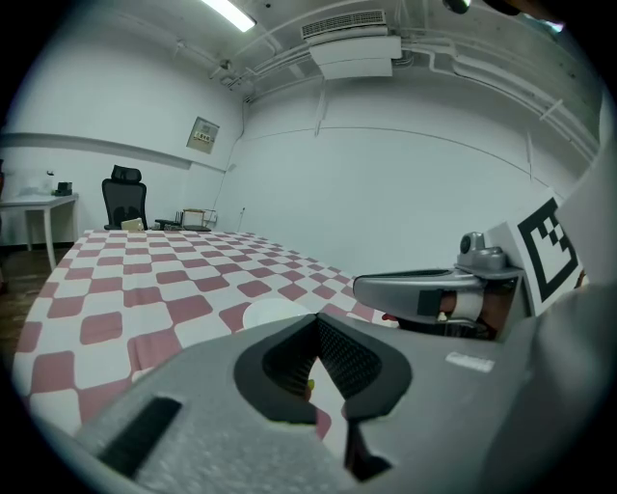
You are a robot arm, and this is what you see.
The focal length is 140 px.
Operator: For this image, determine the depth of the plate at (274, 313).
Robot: 30 centimetres
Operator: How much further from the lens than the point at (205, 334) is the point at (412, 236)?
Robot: 100 centimetres
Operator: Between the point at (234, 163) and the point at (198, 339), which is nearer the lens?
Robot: the point at (198, 339)
